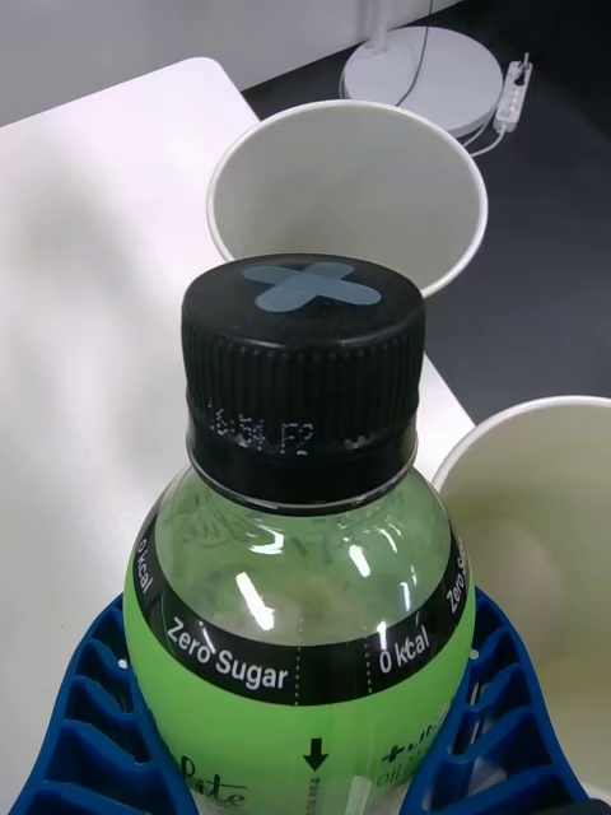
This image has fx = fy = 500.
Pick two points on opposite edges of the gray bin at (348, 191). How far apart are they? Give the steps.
True size ≈ 20.8 cm
Opposite edges: (216, 166), (487, 216)
Size in pixels = √((487 - 216)² + (216 - 166)²) = 276 px
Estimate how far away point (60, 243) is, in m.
0.664
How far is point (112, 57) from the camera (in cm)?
149.5
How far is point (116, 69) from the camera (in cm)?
153.0
